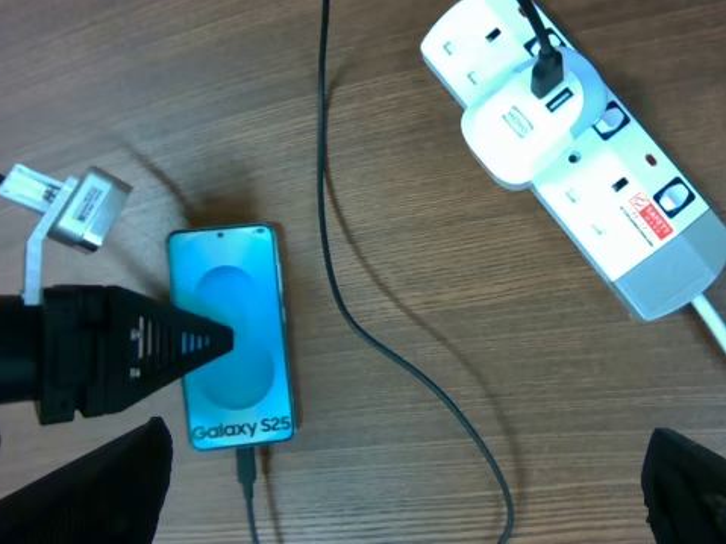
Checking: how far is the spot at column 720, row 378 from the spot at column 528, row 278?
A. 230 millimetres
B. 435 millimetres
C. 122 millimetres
C
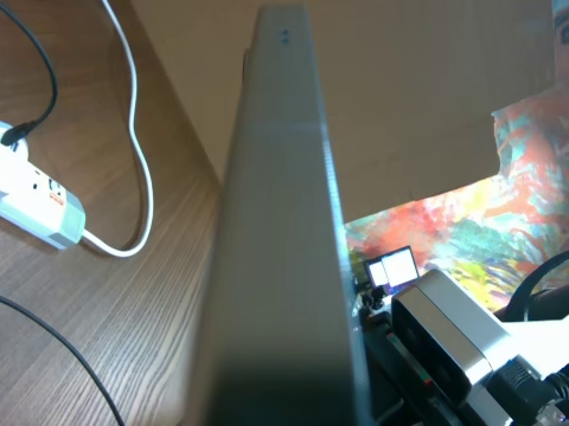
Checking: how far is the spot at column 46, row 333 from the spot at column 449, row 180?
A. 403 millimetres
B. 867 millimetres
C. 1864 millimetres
B
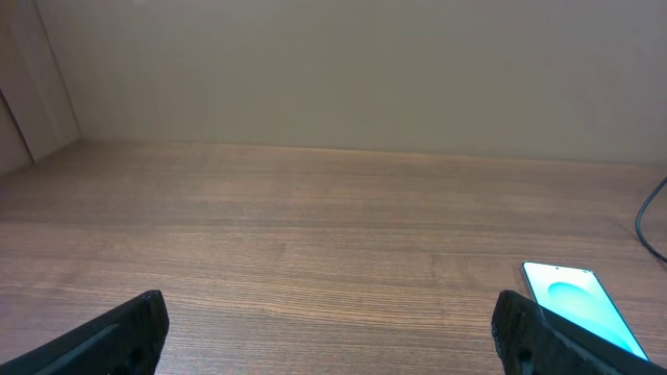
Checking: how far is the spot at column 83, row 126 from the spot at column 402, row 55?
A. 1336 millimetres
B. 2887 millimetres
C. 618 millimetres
C
